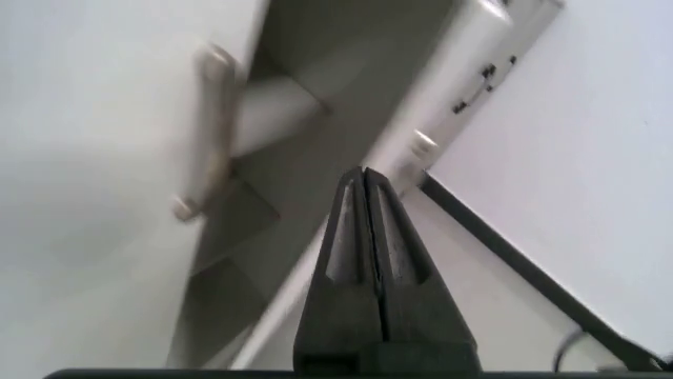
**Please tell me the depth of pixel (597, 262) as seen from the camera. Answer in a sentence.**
The z-distance from the camera to pixel (597, 262) is 79 cm.

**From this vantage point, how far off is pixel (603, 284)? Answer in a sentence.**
Pixel (603, 284) is at a depth of 80 cm.

